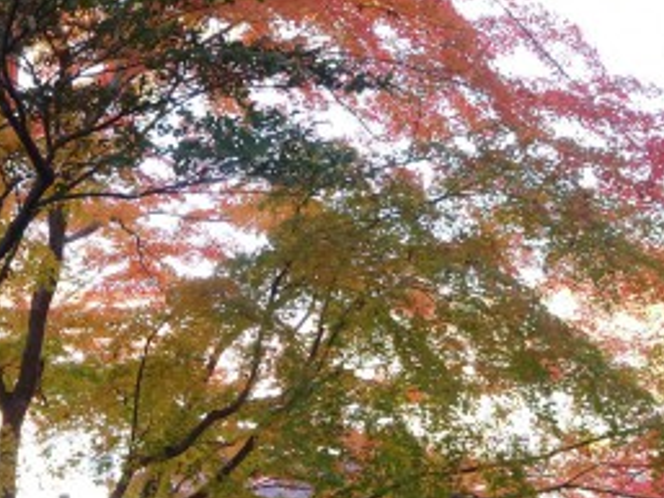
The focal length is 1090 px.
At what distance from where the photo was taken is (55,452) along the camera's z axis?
20.8 feet

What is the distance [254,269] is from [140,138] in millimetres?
1426

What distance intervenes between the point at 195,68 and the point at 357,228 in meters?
1.36

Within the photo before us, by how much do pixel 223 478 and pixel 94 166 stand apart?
198cm

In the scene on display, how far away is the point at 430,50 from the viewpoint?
6384mm

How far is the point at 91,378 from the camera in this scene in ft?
20.4

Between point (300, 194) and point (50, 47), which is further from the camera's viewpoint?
point (300, 194)

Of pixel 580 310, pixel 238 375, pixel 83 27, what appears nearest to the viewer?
pixel 83 27

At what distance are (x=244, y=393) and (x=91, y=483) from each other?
45.8 inches

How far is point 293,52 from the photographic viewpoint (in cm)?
446

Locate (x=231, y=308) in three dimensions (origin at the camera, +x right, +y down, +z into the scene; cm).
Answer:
(-53, 31, 565)

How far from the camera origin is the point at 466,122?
6.58 meters

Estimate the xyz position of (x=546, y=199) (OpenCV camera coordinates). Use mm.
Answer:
(1075, -247, 5662)

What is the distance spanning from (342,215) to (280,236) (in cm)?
35

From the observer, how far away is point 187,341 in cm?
593

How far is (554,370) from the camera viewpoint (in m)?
5.59

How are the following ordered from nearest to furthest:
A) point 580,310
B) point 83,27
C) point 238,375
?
point 83,27, point 238,375, point 580,310

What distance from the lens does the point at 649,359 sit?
22.3ft

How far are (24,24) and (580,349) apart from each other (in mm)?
3093

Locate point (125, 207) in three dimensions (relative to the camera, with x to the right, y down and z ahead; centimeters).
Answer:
(-131, -26, 680)

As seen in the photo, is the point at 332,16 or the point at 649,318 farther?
the point at 649,318

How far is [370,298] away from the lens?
5.30 metres

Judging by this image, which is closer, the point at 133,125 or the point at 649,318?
the point at 133,125
